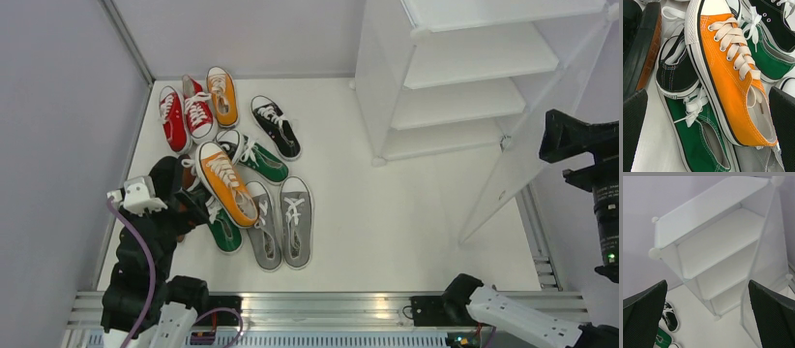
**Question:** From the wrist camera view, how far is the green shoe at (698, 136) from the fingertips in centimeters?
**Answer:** about 18.6 centimetres

